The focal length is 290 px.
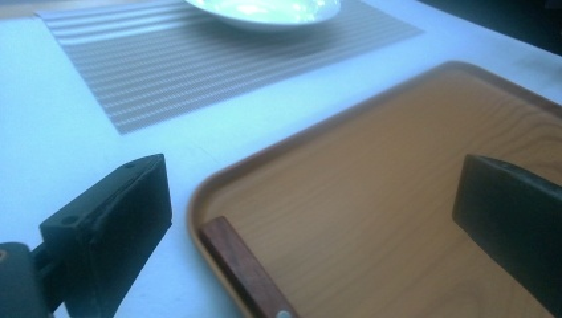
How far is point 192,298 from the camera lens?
0.471ft

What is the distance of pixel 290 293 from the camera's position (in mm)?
150

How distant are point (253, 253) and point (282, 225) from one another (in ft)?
0.083

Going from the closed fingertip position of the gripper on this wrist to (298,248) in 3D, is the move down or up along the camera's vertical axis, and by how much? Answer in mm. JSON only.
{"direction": "down", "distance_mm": 50}

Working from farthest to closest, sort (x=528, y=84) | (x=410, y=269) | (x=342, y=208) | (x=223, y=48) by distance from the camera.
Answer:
1. (x=528, y=84)
2. (x=223, y=48)
3. (x=342, y=208)
4. (x=410, y=269)

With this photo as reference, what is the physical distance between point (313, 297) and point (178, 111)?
0.572ft

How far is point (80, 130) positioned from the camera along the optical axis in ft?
0.682

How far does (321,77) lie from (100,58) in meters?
0.219

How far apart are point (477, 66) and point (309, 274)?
34.1 centimetres

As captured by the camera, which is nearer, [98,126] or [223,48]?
[98,126]

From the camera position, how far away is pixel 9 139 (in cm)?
19.4

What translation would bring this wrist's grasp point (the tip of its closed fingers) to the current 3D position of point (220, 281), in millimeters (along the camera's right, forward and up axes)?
(-39, 25, -56)

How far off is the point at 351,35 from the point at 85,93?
0.327 m

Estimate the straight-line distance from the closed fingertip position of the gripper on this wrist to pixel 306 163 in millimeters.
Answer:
101

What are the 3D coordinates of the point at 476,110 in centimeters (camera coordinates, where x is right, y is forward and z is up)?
(20.4, 29.8, 5.1)

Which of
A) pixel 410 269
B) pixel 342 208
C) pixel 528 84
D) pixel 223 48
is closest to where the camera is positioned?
pixel 410 269

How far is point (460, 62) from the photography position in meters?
0.351

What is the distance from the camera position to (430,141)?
0.255 meters

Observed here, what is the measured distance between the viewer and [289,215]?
0.596 ft

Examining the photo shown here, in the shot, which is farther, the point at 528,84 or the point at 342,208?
the point at 528,84

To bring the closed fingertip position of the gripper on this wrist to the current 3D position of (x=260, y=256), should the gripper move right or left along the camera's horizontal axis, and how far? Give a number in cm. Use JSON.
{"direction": "left", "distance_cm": 2.1}

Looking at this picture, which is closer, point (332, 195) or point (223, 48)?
point (332, 195)

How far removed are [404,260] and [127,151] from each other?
0.196 meters

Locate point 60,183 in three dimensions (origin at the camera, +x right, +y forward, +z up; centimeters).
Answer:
(-13.7, 17.7, -1.5)

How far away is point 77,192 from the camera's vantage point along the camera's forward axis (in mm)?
174

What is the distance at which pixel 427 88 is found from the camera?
31.4 centimetres

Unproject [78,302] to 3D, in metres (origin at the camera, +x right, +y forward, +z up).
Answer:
(-0.041, 0.058, -0.029)
